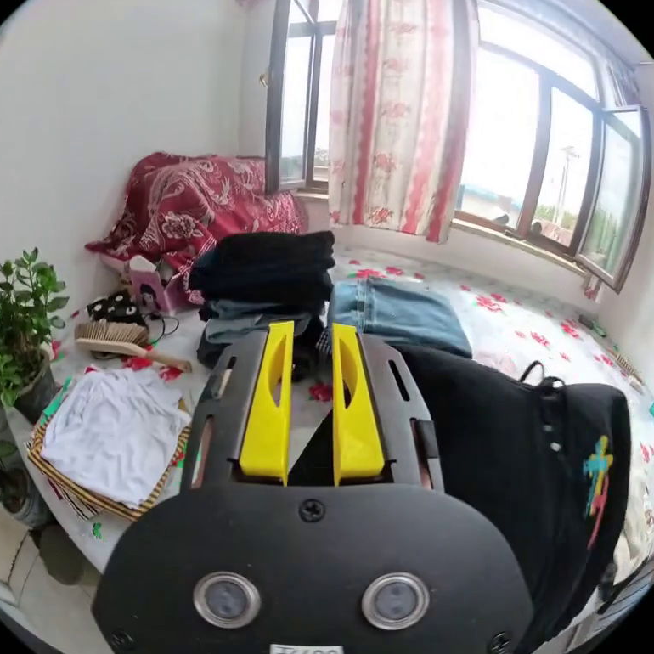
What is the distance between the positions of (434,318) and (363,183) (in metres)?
1.85

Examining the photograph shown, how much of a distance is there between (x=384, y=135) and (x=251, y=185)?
4.253 feet

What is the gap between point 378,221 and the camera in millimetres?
2262

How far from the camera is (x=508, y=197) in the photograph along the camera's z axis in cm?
197.6

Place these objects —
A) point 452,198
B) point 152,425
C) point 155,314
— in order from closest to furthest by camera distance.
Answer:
1. point 152,425
2. point 155,314
3. point 452,198

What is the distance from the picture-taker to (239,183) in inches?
62.49

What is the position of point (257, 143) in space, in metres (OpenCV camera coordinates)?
(-0.703, -1.908, 1.995)

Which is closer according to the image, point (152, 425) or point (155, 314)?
point (152, 425)

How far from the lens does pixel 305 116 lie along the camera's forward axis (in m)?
2.01

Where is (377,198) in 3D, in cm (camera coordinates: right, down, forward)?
(50.5, -126.0, 212.8)

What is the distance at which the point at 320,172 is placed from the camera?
243.3 cm

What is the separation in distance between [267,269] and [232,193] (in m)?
1.14

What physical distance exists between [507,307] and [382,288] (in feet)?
5.48

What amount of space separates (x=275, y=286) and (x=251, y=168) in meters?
1.50

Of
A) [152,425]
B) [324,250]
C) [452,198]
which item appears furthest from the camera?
[452,198]

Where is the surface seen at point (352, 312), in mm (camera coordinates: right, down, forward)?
(97, -56, 883)

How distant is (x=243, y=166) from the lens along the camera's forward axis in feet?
5.29

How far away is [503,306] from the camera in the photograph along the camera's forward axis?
1.83 m

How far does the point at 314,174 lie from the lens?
8.080ft

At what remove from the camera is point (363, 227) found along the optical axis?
239.0 centimetres

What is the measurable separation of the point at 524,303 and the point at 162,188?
3202mm

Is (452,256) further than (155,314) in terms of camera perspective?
Yes

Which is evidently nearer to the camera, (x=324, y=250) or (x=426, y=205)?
(x=324, y=250)
